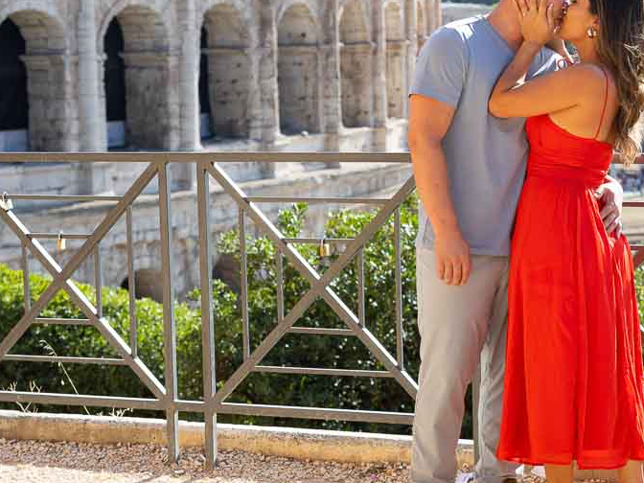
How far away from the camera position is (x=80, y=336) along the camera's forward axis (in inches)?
692

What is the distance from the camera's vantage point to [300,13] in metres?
35.9

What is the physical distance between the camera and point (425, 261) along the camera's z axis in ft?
20.4

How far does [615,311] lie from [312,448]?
177cm

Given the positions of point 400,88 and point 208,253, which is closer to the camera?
point 208,253

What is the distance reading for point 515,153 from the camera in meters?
6.19

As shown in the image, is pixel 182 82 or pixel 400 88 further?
pixel 400 88

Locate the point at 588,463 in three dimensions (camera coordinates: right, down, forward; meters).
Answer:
(0.82, 0.68, 6.03)

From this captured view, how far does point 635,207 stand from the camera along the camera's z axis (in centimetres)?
734

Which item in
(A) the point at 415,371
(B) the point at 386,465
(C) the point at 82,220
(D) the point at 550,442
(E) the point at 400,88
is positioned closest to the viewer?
(D) the point at 550,442

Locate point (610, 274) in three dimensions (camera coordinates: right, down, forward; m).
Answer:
(0.90, 0.10, 6.08)

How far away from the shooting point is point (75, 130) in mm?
30632

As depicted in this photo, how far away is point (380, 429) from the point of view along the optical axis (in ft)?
51.3

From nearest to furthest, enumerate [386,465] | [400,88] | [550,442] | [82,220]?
[550,442] < [386,465] < [82,220] < [400,88]

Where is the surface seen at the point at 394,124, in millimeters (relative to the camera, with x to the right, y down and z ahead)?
(1455, -2362, 39175)

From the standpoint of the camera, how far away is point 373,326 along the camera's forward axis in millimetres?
15686

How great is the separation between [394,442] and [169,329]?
103 centimetres

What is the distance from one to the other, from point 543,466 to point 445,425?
0.62 meters

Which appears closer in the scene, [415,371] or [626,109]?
[626,109]

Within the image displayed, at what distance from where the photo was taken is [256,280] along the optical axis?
17936 mm

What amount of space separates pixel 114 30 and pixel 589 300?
92.9 feet

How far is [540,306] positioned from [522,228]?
0.25 meters

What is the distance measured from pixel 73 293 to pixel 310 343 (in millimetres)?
6594
